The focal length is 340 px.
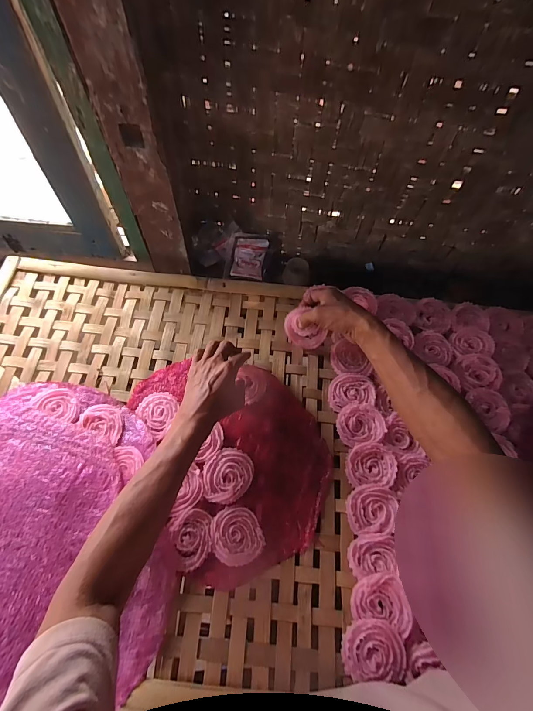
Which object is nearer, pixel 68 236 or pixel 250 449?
pixel 250 449

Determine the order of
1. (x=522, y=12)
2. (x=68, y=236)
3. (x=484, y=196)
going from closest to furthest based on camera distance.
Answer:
1. (x=522, y=12)
2. (x=484, y=196)
3. (x=68, y=236)

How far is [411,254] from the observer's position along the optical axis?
77.1cm

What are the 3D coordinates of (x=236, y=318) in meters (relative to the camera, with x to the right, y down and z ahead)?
(-0.055, -0.069, 0.621)

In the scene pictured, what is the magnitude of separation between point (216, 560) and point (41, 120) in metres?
0.682

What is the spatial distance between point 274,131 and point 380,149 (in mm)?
181

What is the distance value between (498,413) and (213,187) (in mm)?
662

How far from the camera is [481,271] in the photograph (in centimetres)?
75.8

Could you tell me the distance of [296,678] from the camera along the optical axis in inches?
15.56

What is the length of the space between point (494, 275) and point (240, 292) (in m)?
0.582

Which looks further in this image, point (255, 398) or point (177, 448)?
point (255, 398)

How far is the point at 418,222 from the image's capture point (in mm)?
688

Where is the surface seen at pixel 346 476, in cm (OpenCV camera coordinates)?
(12.0, 18.1, 50.3)

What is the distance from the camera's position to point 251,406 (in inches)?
21.43

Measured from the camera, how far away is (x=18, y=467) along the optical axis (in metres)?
0.455

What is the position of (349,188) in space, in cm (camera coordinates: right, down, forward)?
(15.7, -31.6, 63.7)

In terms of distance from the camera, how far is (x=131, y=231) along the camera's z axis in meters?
0.678

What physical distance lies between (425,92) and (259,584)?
28.45 inches

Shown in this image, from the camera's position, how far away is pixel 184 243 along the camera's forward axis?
2.288 feet

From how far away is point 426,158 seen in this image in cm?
56.7

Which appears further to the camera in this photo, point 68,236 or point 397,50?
point 68,236

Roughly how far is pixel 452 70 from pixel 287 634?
30.35 inches

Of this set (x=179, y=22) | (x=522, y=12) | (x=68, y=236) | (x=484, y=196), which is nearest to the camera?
(x=522, y=12)
